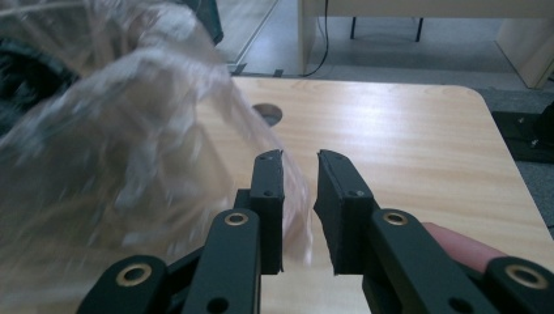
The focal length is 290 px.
measured depth of the spot at (243,63): 1815mm
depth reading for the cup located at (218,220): Not in this picture
wooden table pixel: (405,131)
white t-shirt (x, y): Not in this picture
